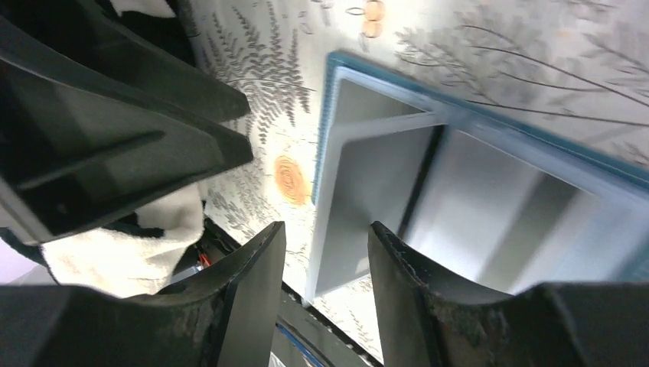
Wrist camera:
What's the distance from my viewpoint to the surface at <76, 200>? Approx. 0.13 m
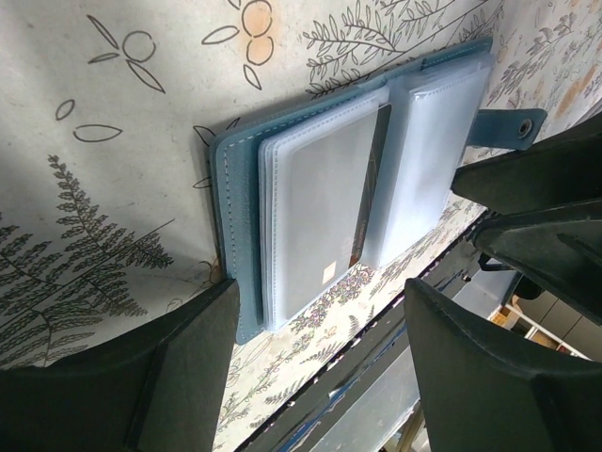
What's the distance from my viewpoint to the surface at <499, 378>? Approx. 0.07 m
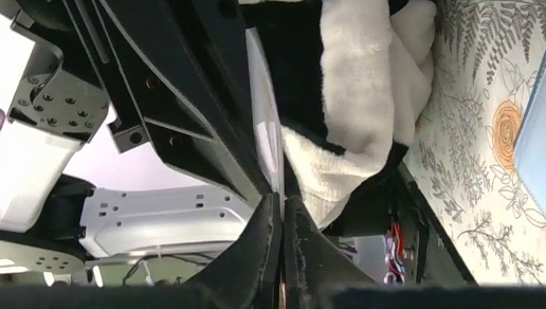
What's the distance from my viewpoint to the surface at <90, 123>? Approx. 0.32 m
